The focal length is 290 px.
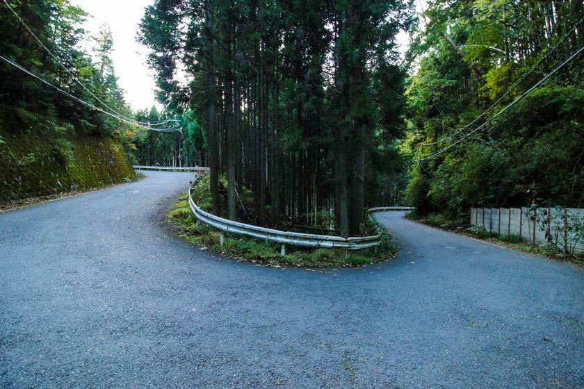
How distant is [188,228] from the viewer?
9.53 meters

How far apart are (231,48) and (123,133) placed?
21.8 m

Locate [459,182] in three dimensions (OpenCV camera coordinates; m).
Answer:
(9.79, -0.71, 17.11)

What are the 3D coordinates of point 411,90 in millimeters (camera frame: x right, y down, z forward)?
(8680, -7523, 21156)

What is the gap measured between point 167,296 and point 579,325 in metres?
5.79

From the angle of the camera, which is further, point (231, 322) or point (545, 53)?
point (545, 53)

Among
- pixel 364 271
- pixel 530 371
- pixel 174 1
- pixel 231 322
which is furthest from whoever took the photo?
pixel 174 1

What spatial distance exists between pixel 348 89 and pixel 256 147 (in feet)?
19.8

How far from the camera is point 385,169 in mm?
10359

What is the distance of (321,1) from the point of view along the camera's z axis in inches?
342

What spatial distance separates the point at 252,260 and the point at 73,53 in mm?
20013

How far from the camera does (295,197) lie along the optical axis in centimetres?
1558

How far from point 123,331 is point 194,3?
31.2ft

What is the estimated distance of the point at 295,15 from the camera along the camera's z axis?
873cm

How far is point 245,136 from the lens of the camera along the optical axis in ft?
55.5

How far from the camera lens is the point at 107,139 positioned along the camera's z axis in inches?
873

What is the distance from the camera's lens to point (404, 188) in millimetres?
50656

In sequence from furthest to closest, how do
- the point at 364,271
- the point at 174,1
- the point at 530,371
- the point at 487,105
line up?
1. the point at 487,105
2. the point at 174,1
3. the point at 364,271
4. the point at 530,371

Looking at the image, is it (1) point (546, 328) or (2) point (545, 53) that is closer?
(1) point (546, 328)

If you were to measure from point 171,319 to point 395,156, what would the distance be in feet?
28.9

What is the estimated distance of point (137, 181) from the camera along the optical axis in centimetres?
2250

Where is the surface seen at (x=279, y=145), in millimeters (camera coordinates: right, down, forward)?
(-451, -1817, 10836)

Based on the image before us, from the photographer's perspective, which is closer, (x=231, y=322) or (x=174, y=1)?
(x=231, y=322)
